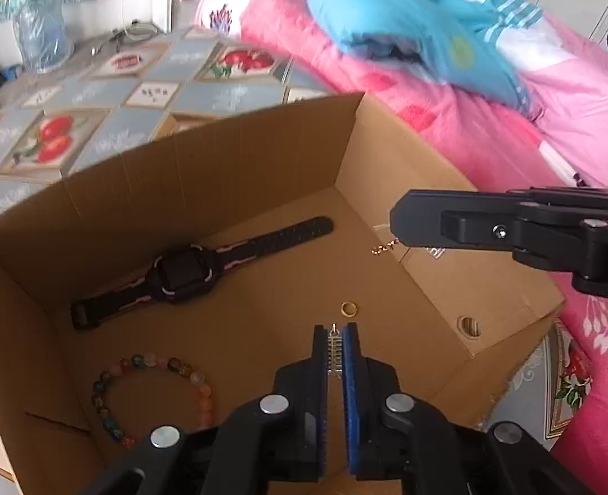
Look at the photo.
When the black watch located at (x=185, y=272) and the pink blanket located at (x=470, y=116) are compared by camera distance, the farther is the pink blanket.
The camera's distance to the spot at (x=597, y=400) comes out to 26 centimeters.
Of the open cardboard box located at (x=160, y=150) and the blue pillow located at (x=413, y=10), the shallower in depth is the open cardboard box.
The distance from the camera to the spot at (x=376, y=257) exceeds that to the spot at (x=107, y=284) by 6 centimeters.
Looking through the camera, the spot at (x=327, y=199) is about 33 centimeters away.
The 3D distance between the blue pillow located at (x=413, y=10) and the pink blanket located at (x=470, y=116) comes to 17 centimeters.
When the spot at (x=323, y=113) and the spot at (x=146, y=108) are compared by distance to the camera, the closer is the spot at (x=323, y=113).
